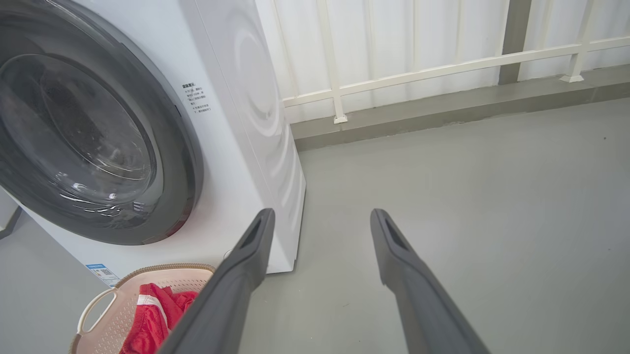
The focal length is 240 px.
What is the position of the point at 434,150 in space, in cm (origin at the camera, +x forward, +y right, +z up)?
(103.9, 52.6, 19.7)

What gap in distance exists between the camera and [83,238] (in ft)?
1.990

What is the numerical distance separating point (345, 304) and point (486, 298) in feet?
0.992

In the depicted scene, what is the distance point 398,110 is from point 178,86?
1174 millimetres

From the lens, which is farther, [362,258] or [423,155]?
[423,155]

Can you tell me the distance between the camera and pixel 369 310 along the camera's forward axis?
53.9 centimetres

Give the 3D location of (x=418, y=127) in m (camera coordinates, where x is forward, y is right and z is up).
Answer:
(1.213, 0.531, 0.349)

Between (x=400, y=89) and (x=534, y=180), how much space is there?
0.830 m

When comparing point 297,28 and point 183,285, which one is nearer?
point 183,285

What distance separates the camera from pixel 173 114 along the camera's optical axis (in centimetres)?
37.6

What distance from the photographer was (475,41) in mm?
1157

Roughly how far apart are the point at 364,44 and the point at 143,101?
1151 mm

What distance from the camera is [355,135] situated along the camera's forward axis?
125.9 cm

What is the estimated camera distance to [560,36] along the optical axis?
1.111m

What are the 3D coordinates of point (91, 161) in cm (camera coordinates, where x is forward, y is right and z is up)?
(50.9, -47.9, 7.5)

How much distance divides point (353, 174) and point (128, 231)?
0.780 meters

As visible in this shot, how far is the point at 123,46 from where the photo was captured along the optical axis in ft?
1.081

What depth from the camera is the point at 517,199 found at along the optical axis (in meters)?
0.704

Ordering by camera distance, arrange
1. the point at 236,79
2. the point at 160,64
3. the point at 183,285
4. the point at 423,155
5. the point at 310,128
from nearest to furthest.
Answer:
1. the point at 160,64
2. the point at 236,79
3. the point at 183,285
4. the point at 423,155
5. the point at 310,128

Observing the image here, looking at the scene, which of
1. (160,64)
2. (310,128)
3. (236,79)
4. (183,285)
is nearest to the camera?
(160,64)

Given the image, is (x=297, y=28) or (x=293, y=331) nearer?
(x=293, y=331)

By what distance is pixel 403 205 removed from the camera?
80.3cm

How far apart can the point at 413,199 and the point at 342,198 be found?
24.8 cm
